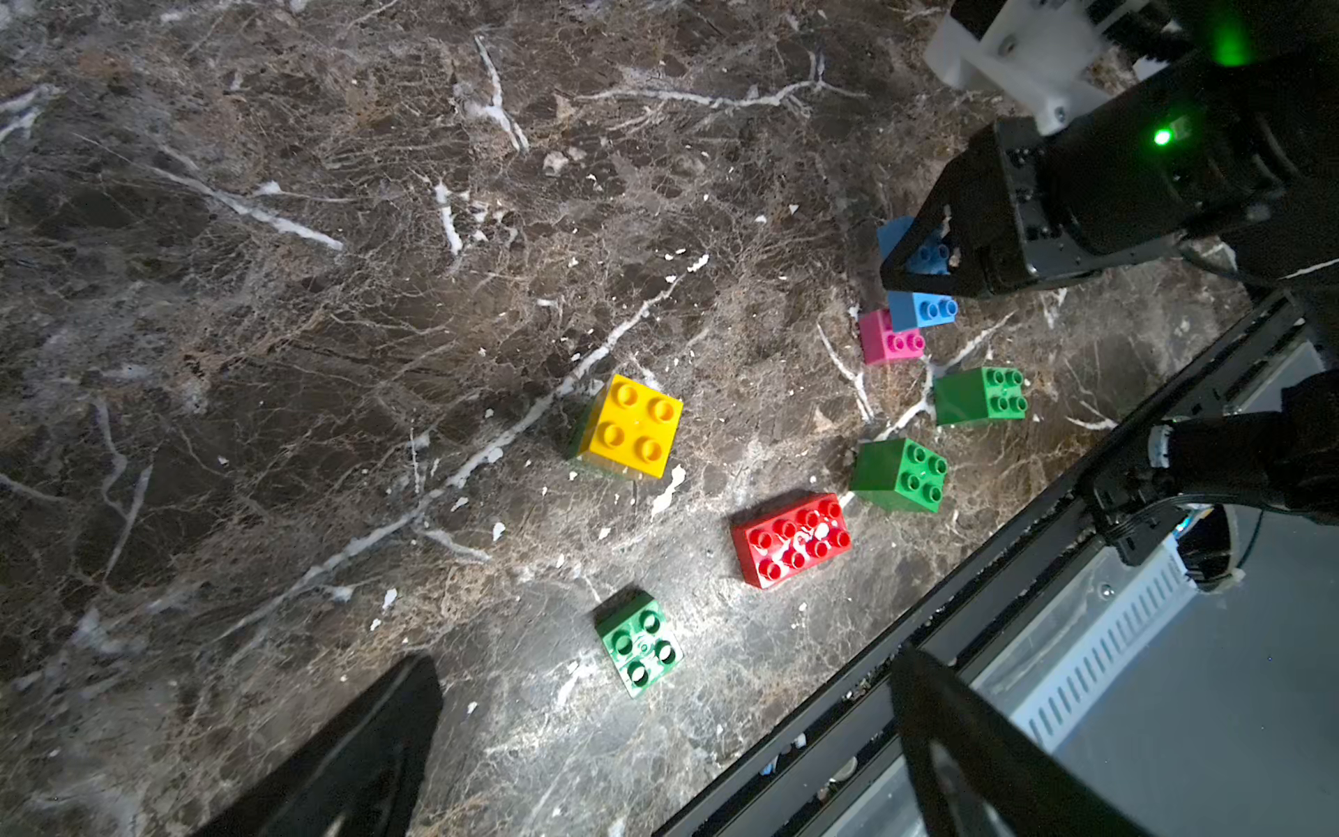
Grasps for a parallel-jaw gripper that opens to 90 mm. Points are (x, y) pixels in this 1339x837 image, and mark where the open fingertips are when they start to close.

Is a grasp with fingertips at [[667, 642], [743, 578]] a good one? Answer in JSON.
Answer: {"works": false, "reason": "finger_hits_object"}

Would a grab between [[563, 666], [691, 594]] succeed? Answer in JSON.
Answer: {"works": true}

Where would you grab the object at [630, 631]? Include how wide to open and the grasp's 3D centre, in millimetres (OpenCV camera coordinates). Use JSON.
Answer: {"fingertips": [[592, 674], [678, 606]], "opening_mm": 53, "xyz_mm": [-10, 113, 243]}

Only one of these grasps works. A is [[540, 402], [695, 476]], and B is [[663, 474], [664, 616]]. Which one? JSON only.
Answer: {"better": "A", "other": "finger_hits_object"}

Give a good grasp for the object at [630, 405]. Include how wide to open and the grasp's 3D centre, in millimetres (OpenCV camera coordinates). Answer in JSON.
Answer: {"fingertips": [[566, 413], [676, 456]], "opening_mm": 53, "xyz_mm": [-15, 12, 212]}

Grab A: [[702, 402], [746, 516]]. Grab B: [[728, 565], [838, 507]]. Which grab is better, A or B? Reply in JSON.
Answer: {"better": "B", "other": "finger_hits_object"}

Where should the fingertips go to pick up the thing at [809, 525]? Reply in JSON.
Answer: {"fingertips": [[772, 489], [801, 585]]}

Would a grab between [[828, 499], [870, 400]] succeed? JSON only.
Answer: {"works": false, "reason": "slips"}

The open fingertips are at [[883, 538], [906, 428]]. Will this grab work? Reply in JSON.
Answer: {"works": true}

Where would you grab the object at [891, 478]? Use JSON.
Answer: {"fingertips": [[868, 530], [909, 432]]}

